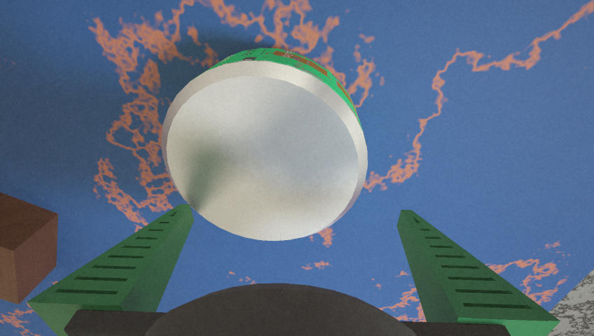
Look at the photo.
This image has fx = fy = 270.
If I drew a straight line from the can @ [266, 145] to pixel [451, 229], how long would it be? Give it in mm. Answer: 129 millimeters
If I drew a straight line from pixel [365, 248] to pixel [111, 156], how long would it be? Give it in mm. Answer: 162 millimeters
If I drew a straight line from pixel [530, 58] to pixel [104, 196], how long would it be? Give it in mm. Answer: 233 millimeters
